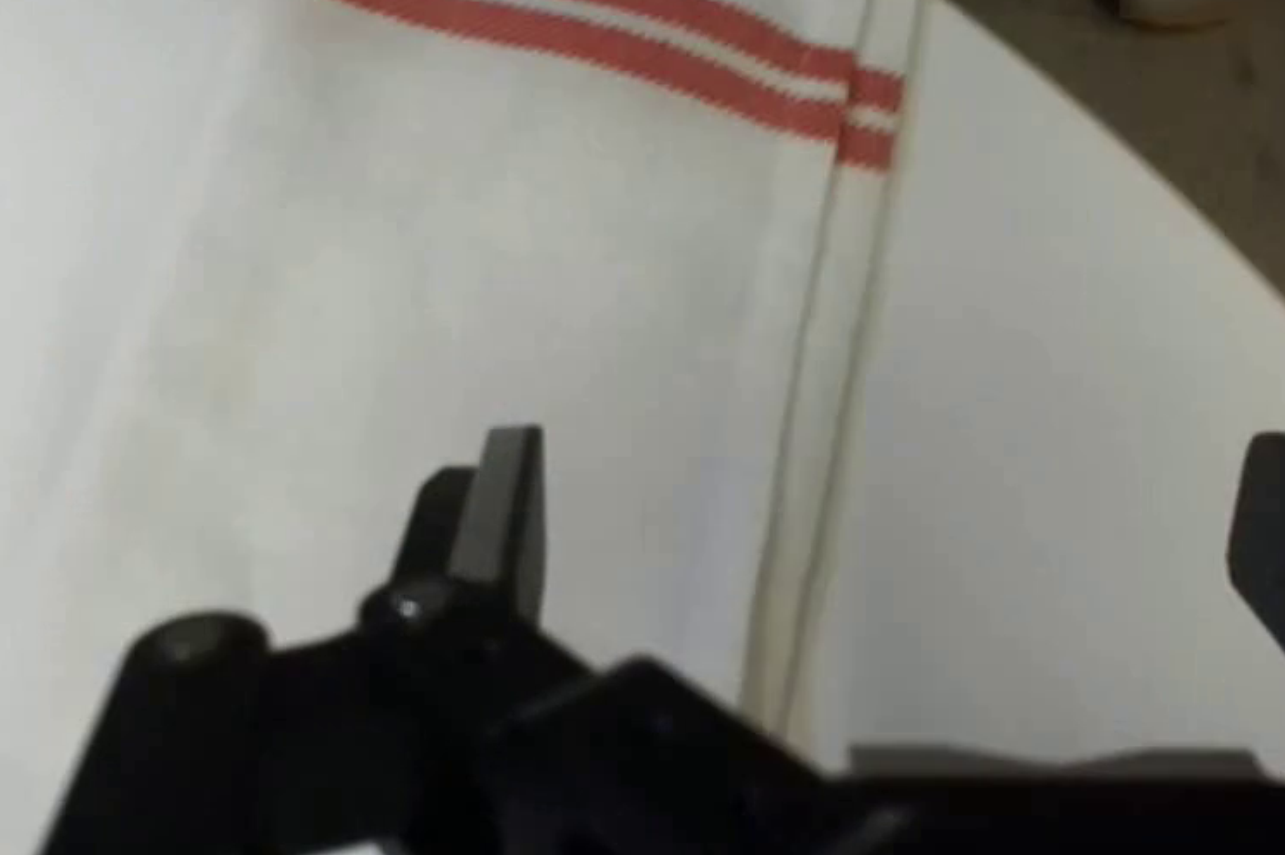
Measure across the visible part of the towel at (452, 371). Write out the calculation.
Actual size: about 14.2 cm
Endpoints: (149, 301), (832, 461)
Size in the image = sqrt((832 - 149)^2 + (461 - 301)^2) = 701 px
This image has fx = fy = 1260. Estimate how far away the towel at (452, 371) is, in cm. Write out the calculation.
Distance from the camera = focal length * actual size / size in the image = 1260 * 14.2 / 701 = 25.5 cm
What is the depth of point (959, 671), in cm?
25.1
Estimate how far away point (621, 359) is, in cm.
26.0
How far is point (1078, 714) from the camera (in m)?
0.251
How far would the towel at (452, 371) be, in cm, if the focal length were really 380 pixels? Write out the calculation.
Distance from the camera = focal length * actual size / size in the image = 380 * 14.2 / 701 = 7.7 cm
